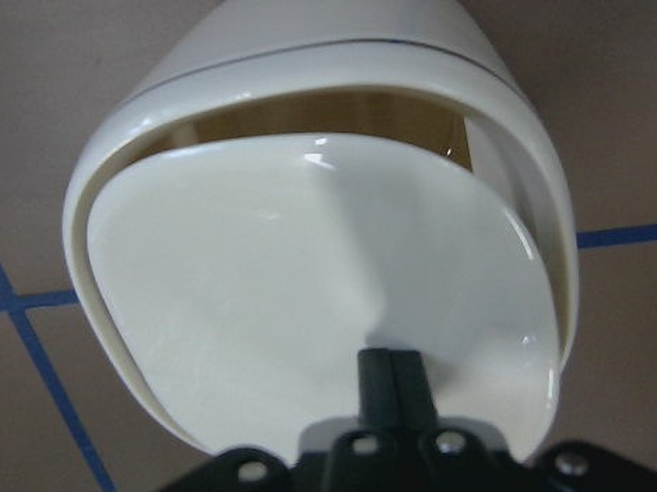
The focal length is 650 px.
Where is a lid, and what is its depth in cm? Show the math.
Location: (252, 260)
Edges: (103, 297), (550, 294)
Size in pixels = √((550 − 103)² + (297 − 294)²) = 447 px
Actual size ≈ 10.9 cm
Distance from the camera = focal length × actual size / size in pixels = 650 × 10.9 / 447 = 15.9 cm
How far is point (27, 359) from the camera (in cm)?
36.8
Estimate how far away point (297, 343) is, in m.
0.163
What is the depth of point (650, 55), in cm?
27.1
